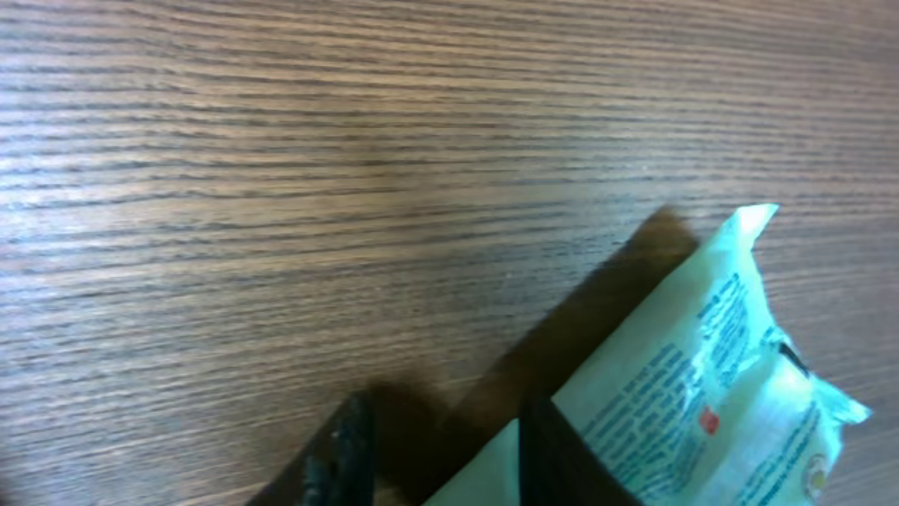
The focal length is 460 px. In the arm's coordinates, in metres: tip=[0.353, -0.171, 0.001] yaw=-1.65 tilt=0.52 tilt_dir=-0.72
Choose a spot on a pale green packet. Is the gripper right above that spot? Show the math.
Pale green packet: pixel (710, 373)
Going straight down, the gripper lands at: (427, 393)
Offset right in the picture ≈ 0.064 m
Offset up in the picture ≈ 0.006 m
Picture right, in the arm's axes = (cos(yaw), sin(yaw)) = (cos(-1.65), sin(-1.65)) = (-0.079, -0.997)
Picture up, in the arm's axes = (-sin(yaw), cos(yaw)) = (0.997, -0.079)
Move = offset right * picture right + offset up * picture up = 0.064 * (-0.079, -0.997) + 0.006 * (0.997, -0.079) = (0.001, -0.064) m
New position = tip + move = (0.353, -0.171) + (0.001, -0.064) = (0.354, -0.235) m
Length of the move = sqrt(0.001^2 + (-0.064)^2) = 0.064 m
Lined up (within 0.02 m)? 0.064 >= 0.02, so no
